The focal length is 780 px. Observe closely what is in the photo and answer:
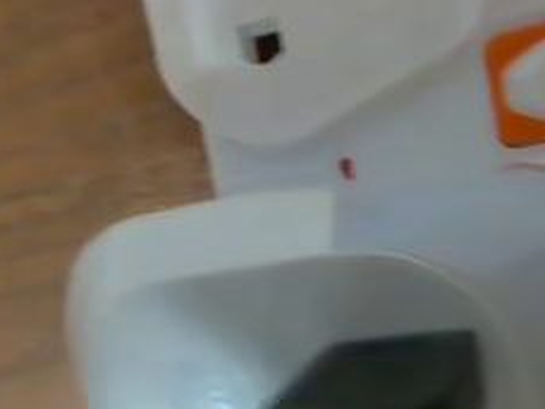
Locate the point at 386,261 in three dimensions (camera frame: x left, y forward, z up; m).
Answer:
(-0.012, 0.082, -0.006)

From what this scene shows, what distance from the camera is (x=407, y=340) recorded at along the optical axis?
80mm

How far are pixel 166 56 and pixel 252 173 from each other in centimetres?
2.1

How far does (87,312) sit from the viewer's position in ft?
0.316

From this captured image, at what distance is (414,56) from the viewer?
108 millimetres

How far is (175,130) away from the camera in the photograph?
150 mm

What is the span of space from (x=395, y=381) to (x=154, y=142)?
0.096 m

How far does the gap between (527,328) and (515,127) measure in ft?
0.123

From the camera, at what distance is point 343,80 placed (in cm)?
11.1

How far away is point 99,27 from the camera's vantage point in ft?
0.495

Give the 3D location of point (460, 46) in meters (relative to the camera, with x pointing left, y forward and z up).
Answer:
(-0.025, 0.108, 0.021)

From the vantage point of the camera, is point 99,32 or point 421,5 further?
point 99,32

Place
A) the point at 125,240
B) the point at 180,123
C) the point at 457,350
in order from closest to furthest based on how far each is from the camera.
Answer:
1. the point at 457,350
2. the point at 125,240
3. the point at 180,123

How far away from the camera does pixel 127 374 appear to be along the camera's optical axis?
3.69 inches

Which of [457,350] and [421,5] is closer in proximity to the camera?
[457,350]

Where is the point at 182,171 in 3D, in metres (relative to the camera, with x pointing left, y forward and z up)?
(0.017, 0.150, 0.006)

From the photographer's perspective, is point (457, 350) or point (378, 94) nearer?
point (457, 350)

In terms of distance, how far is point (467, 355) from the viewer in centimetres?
7.3

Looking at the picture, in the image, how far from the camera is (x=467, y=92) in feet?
0.356

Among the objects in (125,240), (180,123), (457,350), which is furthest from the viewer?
(180,123)

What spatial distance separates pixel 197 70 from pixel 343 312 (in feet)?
0.160

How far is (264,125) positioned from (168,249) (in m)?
0.030
